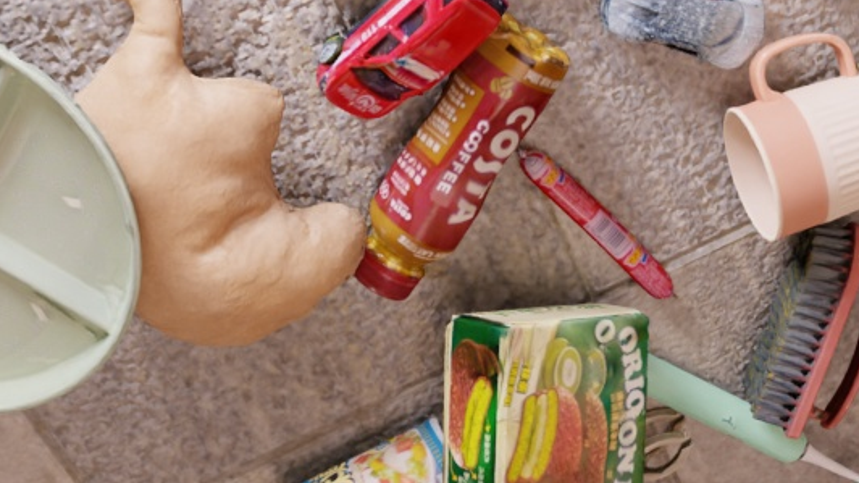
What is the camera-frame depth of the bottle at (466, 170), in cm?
85.2
